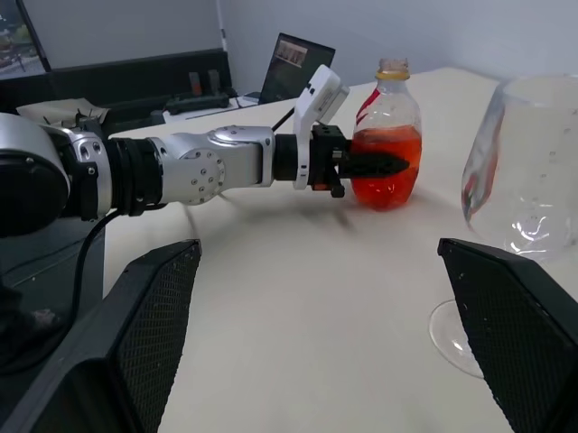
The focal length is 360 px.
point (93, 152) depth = 278 mm.
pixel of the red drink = (385, 191)
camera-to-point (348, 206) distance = 402 mm.
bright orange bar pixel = Bright orange bar not visible.
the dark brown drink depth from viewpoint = Dark brown drink not found.
